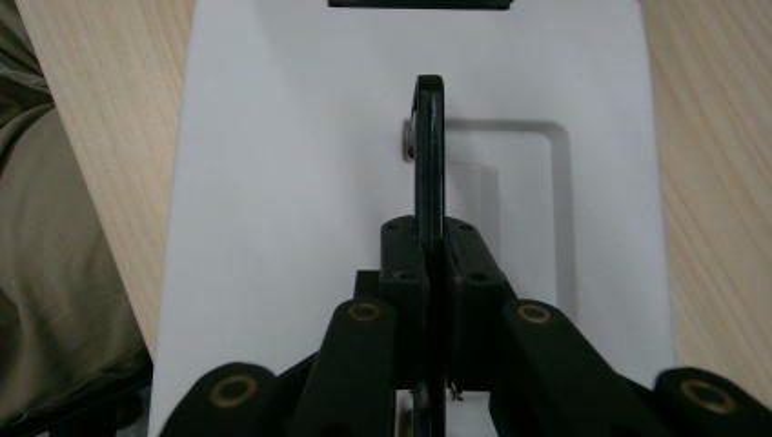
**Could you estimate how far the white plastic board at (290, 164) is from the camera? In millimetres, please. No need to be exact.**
137 mm from the camera.

